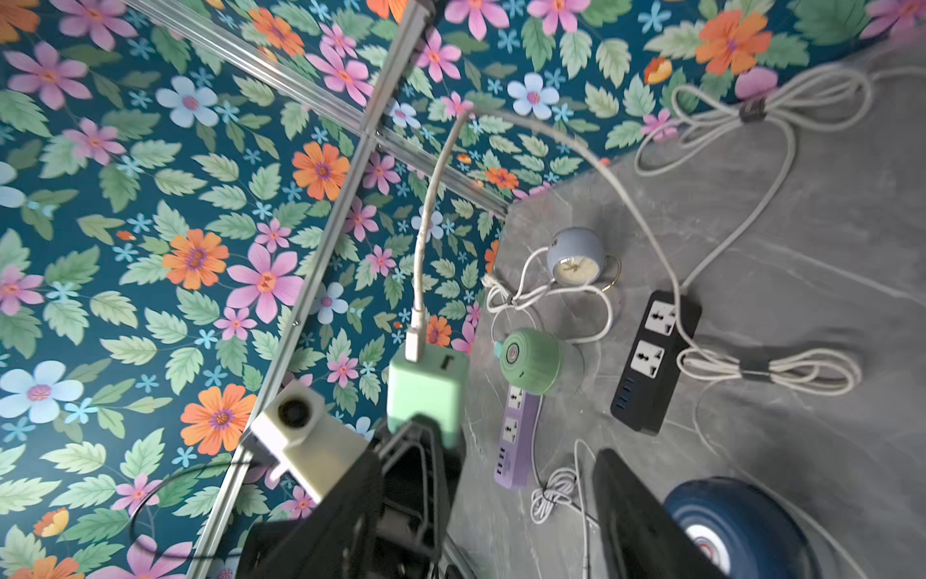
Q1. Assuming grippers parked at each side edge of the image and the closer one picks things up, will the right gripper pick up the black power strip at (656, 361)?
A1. yes

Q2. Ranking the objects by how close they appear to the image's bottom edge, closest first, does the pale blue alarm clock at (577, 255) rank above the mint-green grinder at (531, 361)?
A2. no

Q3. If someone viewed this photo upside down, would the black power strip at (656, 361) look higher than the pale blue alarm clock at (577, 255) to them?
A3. yes

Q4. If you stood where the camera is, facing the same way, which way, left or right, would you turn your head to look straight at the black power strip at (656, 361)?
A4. right

